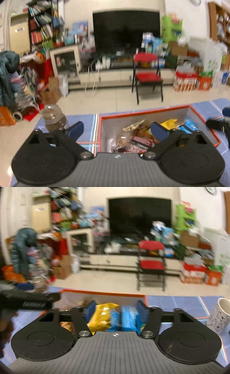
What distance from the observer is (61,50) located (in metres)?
1.367

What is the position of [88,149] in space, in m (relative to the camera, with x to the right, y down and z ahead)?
(-0.084, 0.173, 0.306)

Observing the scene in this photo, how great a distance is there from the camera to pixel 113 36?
148.4cm

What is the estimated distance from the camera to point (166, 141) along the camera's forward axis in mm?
72

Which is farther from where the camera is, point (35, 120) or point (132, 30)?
point (132, 30)

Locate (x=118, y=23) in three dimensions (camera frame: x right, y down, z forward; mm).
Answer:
(47, -1030, 1384)

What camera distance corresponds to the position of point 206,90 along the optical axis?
1318 millimetres

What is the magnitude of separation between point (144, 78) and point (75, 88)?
0.983m

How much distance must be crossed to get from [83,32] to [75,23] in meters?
0.333

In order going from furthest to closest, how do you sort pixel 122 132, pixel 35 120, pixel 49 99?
pixel 49 99 > pixel 35 120 > pixel 122 132

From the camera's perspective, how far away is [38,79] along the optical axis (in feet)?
4.048

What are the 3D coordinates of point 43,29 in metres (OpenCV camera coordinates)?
(-1.251, -1.132, 1.363)

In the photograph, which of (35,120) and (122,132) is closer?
(122,132)

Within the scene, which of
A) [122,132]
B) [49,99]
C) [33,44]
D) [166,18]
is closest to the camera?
[122,132]

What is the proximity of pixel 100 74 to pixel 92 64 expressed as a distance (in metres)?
0.200

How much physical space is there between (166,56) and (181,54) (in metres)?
0.299

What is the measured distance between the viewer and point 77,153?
6.0 cm

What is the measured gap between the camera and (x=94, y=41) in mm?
1559

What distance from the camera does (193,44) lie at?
146.8 cm

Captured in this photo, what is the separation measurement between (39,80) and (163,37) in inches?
82.25

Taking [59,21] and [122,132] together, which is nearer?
[122,132]

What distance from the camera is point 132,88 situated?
1397 mm

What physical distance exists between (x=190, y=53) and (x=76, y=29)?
195.3 cm
